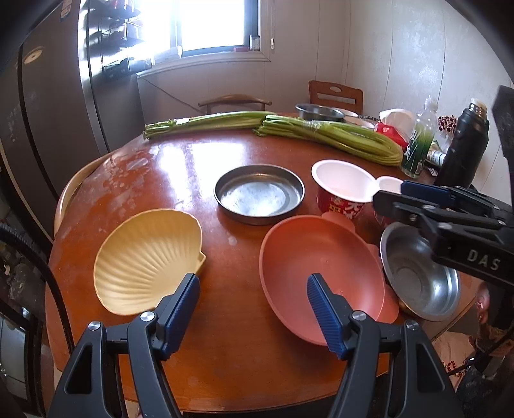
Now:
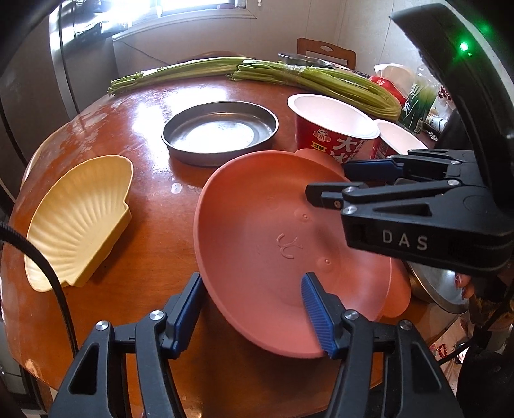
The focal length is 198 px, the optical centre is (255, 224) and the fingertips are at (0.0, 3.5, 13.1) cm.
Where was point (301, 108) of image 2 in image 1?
[322, 178]
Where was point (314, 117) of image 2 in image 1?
[332, 187]
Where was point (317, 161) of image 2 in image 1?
[337, 222]
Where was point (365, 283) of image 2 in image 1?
[366, 304]
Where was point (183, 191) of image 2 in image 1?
[239, 244]
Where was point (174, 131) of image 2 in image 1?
[221, 189]
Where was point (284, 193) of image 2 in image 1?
[315, 246]
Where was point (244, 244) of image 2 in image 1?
[288, 282]
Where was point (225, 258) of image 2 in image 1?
[279, 292]
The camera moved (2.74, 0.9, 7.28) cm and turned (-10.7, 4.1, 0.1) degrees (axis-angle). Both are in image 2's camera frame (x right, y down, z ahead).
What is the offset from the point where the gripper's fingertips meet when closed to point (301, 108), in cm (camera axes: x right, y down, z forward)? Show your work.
In image 1: (322, 178)
Lens distortion: too large to triangulate
Depth by eye ~ 20.4 cm
Right of the camera ~ 5.6 cm
Down from the camera ~ -14.0 cm
From the fingertips = (right, down, depth) - fingertips = (5.6, -14.0, 20.4) - (0.0, 3.5, 13.1) = (5.6, -17.5, 7.3) cm
Between the fingers? no
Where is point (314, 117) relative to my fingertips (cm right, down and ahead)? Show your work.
In image 1: (332, 187)
Lens distortion: too large to triangulate
Depth by eye ~ 22.3 cm
Right of the camera ~ 7.8 cm
Down from the camera ~ -14.1 cm
From the fingertips = (right, down, depth) - fingertips = (7.8, -14.1, 22.3) - (0.0, 3.5, 13.1) = (7.8, -17.6, 9.2) cm
Between the fingers? no
